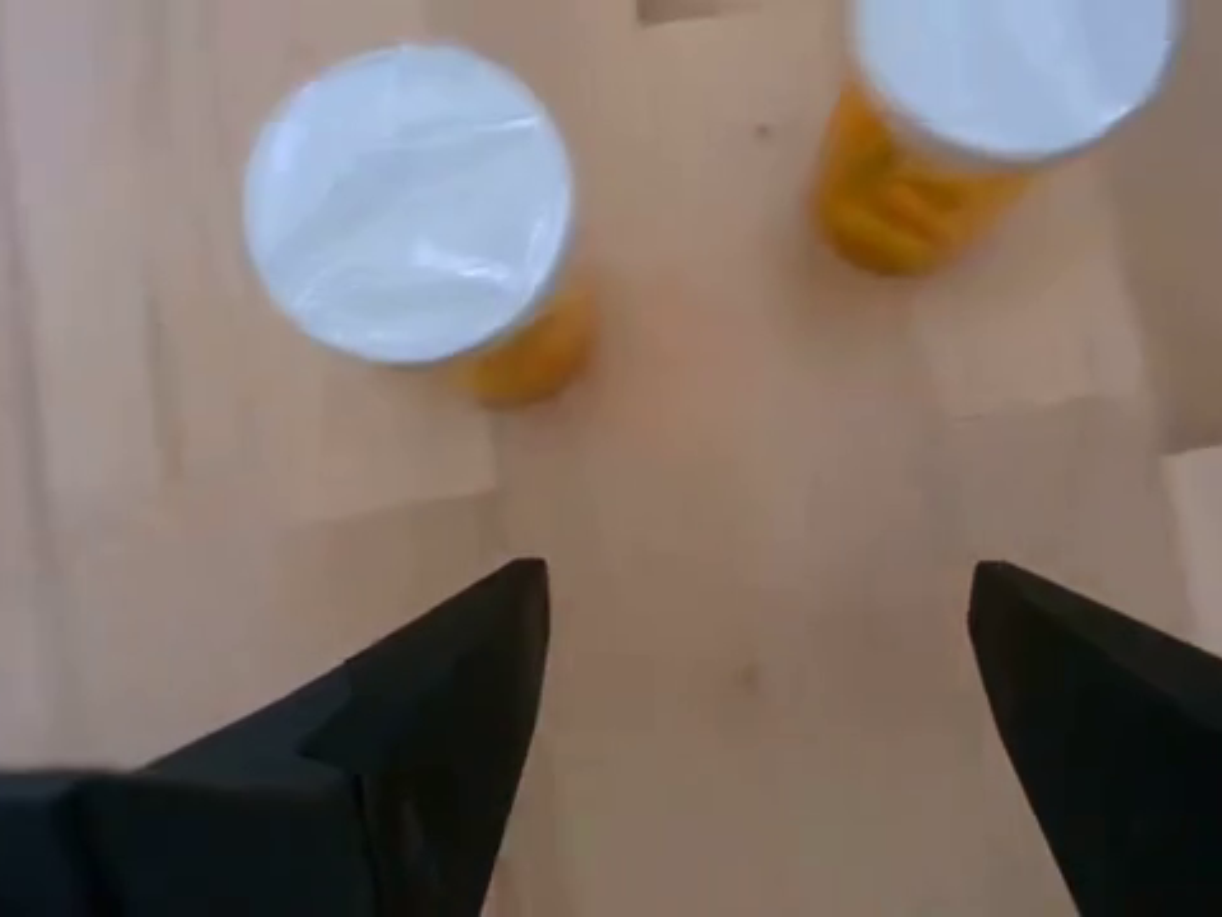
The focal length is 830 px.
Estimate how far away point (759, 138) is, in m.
0.185
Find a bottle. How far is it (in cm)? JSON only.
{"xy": [999, 80], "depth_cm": 11.7}
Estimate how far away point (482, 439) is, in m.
0.178
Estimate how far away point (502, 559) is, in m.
0.175
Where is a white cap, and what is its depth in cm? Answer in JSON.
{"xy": [411, 174], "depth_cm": 11.3}
